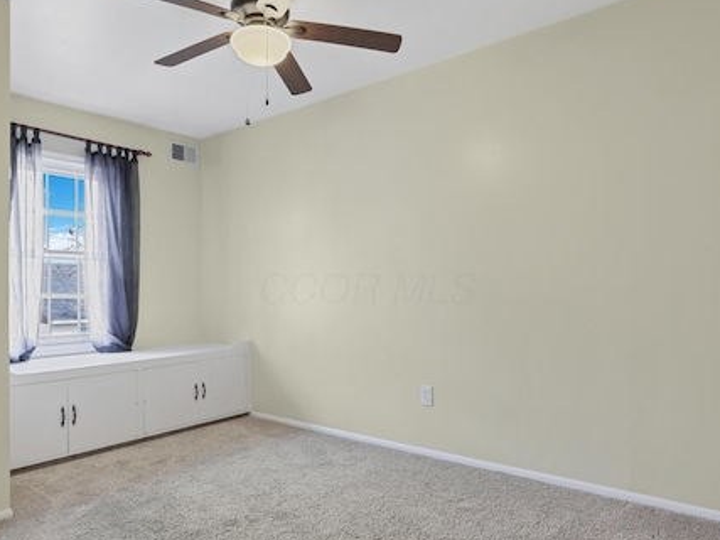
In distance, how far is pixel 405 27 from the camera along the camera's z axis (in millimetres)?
2985

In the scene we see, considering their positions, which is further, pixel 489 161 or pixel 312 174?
pixel 312 174

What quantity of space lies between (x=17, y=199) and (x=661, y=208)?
160 inches

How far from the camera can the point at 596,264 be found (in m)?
2.79

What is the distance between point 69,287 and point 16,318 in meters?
0.56

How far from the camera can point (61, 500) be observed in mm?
2769

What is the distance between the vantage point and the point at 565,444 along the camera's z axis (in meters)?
2.86

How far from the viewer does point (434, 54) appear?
3.34 metres

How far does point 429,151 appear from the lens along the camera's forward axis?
3477 millimetres

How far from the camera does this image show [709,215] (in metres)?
2.46

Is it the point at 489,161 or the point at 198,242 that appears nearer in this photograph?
the point at 489,161

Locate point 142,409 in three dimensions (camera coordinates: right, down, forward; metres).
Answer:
(-1.58, 1.01, 3.85)

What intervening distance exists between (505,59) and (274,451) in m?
2.86

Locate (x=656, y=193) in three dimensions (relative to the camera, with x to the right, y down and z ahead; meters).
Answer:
(1.46, -0.37, 2.60)

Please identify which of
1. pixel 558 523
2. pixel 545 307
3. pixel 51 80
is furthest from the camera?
pixel 51 80

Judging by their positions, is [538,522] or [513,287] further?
[513,287]

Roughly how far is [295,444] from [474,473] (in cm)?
128

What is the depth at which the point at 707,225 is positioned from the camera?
8.09 feet

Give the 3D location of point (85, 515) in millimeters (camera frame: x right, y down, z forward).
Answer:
(-1336, 1196, 2571)

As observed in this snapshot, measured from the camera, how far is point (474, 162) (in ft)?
10.7

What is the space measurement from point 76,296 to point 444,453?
10.1ft

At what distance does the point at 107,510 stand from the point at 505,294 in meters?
2.41

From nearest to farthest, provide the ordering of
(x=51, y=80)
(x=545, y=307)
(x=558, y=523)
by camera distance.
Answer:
(x=558, y=523) → (x=545, y=307) → (x=51, y=80)
